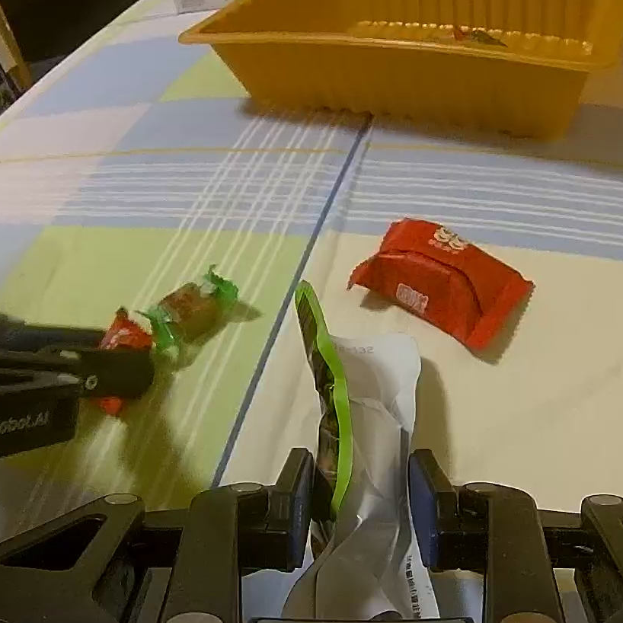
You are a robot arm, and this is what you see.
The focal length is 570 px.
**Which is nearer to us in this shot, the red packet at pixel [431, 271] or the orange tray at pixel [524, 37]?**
I'd say the red packet.

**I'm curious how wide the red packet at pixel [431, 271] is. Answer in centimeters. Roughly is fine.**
Roughly 4 centimeters.

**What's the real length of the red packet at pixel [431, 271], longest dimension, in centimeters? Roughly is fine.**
Roughly 6 centimeters.

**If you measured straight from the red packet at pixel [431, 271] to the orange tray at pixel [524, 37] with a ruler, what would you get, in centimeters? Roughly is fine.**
I get 30 centimeters.

